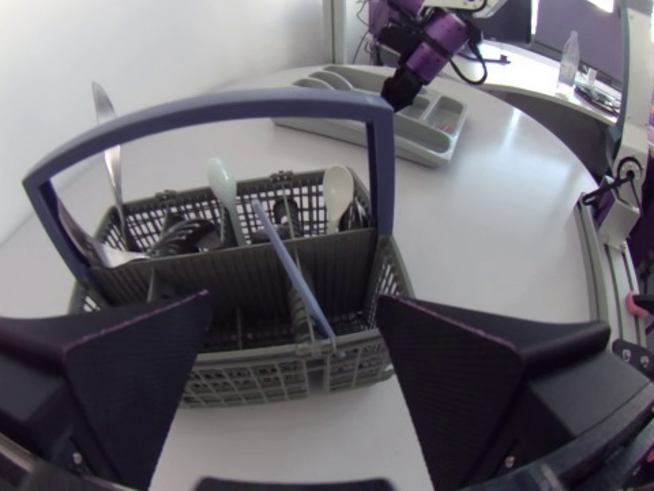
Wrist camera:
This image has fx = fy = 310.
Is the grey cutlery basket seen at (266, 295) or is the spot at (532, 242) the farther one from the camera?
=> The spot at (532, 242) sits farther back.
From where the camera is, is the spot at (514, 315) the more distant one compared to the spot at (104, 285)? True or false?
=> True.
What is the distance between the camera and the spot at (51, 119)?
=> About 14.7 inches from the camera.
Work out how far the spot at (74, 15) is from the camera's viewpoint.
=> 12.1 inches, roughly.
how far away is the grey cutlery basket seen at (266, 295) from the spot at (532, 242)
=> approx 13.9 inches
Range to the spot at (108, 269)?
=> The depth is 7.2 inches.
